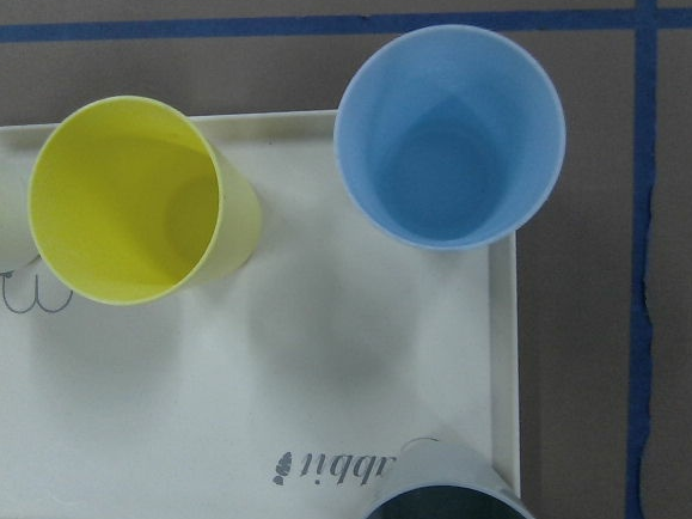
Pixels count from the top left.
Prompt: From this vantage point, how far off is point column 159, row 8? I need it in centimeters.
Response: approximately 28.7 centimeters

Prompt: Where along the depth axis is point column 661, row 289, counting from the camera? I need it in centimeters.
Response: approximately 24.8 centimeters

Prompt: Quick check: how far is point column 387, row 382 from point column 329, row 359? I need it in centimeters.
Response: approximately 3.0 centimeters

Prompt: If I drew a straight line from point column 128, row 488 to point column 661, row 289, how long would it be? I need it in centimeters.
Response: approximately 27.3 centimeters

